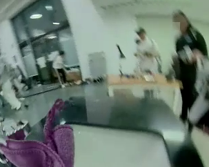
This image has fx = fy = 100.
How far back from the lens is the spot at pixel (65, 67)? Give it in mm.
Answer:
4761 mm
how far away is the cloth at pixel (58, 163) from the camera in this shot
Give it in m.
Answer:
0.063 m
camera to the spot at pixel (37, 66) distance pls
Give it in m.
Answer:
4.804 m
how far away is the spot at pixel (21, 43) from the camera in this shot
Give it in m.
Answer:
4.479 m
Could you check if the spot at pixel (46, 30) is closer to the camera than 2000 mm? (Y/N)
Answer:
N
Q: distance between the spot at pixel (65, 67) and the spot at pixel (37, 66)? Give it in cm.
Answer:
159.2 cm
